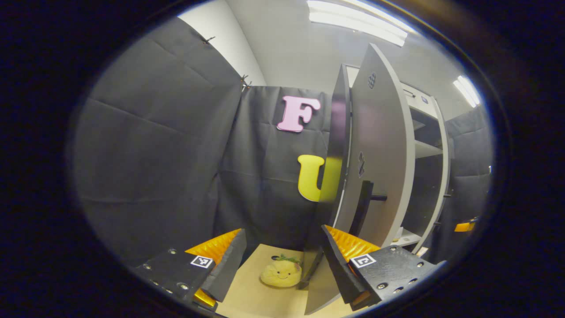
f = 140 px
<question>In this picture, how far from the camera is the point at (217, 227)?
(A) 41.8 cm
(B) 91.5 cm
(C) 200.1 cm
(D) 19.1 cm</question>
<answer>B</answer>
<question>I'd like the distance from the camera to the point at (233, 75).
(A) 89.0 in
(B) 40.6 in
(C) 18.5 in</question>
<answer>B</answer>
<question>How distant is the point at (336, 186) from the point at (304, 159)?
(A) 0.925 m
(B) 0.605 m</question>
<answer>B</answer>
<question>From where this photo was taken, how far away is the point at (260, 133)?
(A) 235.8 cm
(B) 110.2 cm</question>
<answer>B</answer>
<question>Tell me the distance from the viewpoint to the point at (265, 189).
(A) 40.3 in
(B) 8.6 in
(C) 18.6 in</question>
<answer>A</answer>
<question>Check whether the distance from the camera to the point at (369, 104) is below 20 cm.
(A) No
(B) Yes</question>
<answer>A</answer>
